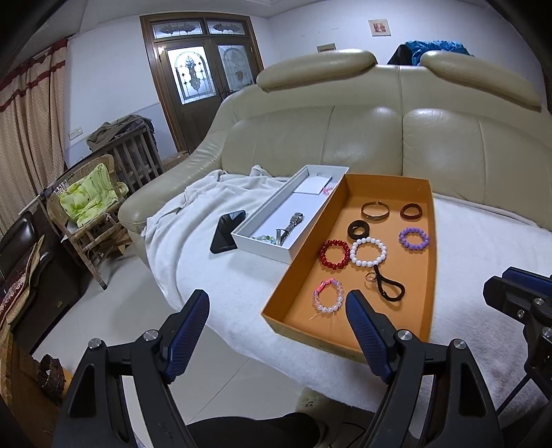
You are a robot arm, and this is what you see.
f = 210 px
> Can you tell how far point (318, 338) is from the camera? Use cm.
Approx. 20.1 cm.
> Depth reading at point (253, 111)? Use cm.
Approx. 85.9 cm.
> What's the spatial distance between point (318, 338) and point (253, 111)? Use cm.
Approx. 96.5 cm.
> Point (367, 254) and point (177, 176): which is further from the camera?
Point (177, 176).
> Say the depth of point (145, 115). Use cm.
Approx. 195.2 cm.
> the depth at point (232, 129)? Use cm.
Approx. 86.0 cm.
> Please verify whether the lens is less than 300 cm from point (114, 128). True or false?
True.
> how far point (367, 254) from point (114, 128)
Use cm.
Approx. 230.7 cm.
